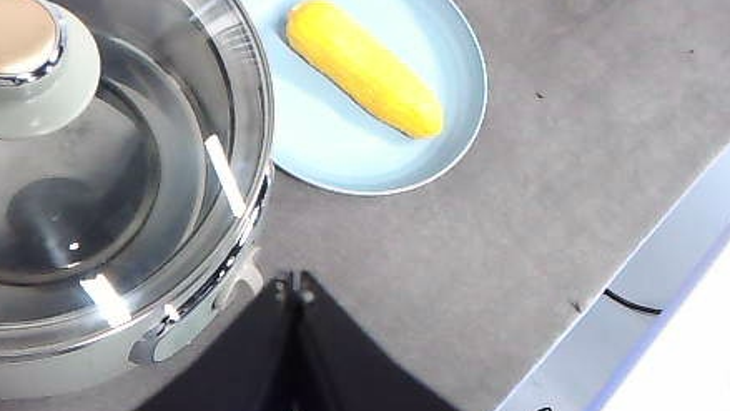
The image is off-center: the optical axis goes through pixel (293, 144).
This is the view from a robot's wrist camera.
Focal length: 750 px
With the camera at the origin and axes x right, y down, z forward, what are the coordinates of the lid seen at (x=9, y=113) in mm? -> (-121, -13, 322)
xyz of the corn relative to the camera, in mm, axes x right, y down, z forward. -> (21, -76, 523)
